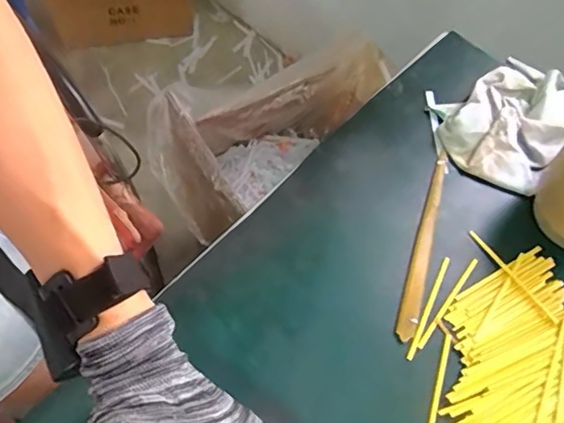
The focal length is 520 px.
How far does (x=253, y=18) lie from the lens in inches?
62.03

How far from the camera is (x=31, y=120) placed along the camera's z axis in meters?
0.27

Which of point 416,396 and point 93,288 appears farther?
point 416,396

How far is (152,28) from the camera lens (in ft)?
4.70

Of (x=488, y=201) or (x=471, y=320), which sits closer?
(x=471, y=320)

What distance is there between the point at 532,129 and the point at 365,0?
974mm

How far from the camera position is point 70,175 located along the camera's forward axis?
28.0cm

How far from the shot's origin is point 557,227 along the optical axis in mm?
512

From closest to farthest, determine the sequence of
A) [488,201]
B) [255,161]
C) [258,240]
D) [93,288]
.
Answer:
[93,288] → [258,240] → [488,201] → [255,161]

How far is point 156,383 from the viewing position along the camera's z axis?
266 mm

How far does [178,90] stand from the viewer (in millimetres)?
962

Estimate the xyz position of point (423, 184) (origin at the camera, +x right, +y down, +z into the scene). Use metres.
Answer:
(0.145, -0.028, 0.548)

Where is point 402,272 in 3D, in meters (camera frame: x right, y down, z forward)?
(0.111, 0.057, 0.492)

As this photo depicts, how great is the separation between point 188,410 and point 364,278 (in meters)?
0.26

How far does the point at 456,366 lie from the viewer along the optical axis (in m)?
0.46

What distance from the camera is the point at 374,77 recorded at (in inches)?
42.20

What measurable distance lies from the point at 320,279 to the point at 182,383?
0.23 meters

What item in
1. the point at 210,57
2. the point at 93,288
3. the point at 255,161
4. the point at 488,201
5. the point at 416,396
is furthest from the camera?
the point at 210,57

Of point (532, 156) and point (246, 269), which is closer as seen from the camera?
point (246, 269)

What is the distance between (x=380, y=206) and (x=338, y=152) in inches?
2.83

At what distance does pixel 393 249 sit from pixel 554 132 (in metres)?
0.22

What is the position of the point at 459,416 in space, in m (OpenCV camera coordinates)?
(0.145, 0.168, 0.437)

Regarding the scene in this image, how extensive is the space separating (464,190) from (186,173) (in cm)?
48.7
